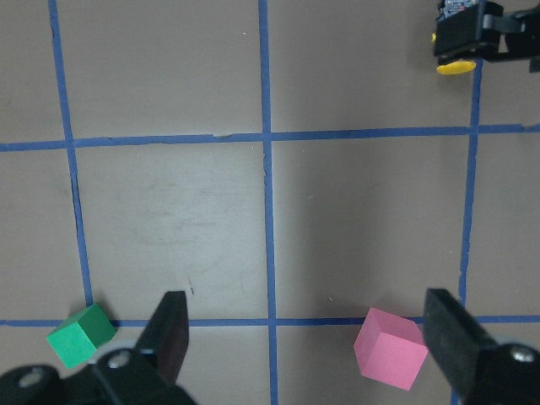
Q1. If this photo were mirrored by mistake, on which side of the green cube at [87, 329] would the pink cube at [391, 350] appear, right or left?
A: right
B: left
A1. B

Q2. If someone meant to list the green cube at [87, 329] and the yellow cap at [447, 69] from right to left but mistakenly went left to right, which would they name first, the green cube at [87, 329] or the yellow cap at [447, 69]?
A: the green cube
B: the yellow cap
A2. A

